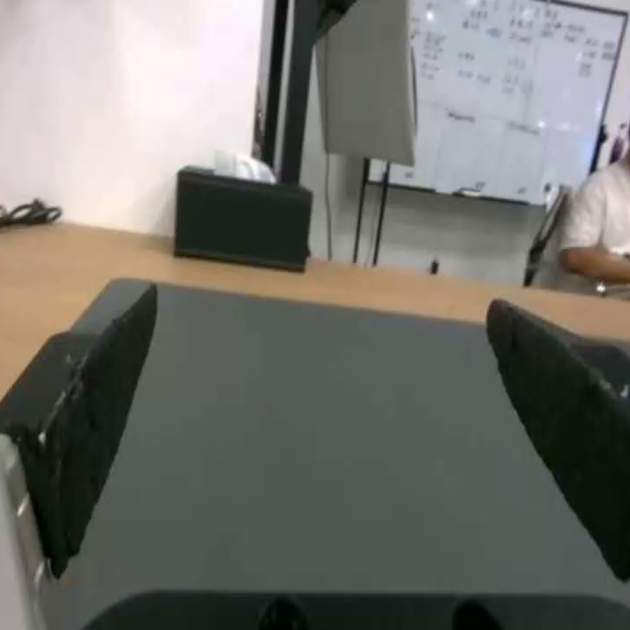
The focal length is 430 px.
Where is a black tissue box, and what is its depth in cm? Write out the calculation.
Position in the image: (236, 221)
Edge pixels: (177, 210), (309, 227)
Span in pixels = √((309 − 177)² + (227 − 210)²) = 133 px
Actual span ≈ 19.9 cm
Distance from the camera = focal length × actual span / span in pixels = 430 × 19.9 / 133 = 64.3 cm
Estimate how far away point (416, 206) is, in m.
3.113
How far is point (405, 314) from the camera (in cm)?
58.0
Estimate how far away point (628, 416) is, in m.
0.082
